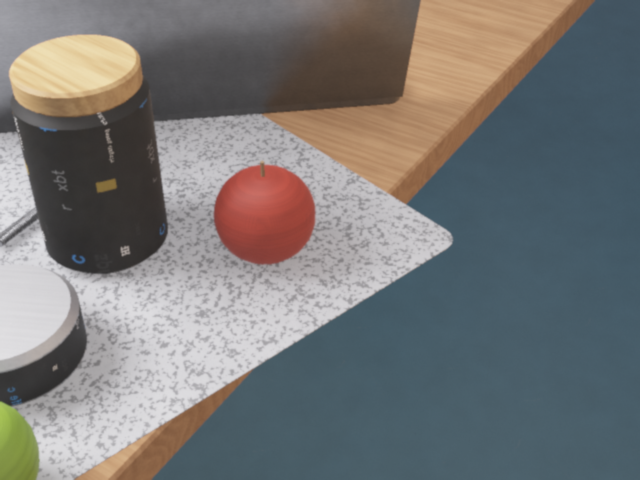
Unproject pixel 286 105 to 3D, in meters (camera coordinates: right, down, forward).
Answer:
(-0.026, -0.104, 0.720)

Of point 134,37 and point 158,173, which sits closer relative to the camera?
point 158,173

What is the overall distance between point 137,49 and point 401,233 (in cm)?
22.5

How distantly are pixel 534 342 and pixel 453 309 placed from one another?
142 mm

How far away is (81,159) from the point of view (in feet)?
1.69

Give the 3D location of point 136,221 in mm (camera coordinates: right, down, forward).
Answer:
(-110, -11, 556)

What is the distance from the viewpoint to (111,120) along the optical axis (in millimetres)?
509

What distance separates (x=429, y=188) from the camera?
5.869 feet

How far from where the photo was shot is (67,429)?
1.575 feet

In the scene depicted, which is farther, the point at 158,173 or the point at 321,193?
the point at 321,193

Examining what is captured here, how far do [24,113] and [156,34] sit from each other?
0.499ft

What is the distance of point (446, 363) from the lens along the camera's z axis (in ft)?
4.69

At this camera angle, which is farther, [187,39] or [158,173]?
[187,39]

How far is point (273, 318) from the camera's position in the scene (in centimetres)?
54.4

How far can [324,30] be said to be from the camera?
0.65m

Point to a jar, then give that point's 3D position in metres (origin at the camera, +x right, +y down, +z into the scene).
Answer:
(90, 152), at (-0.127, -0.048, 0.513)

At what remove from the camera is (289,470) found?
1274 millimetres

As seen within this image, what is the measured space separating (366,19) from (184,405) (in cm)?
30.7
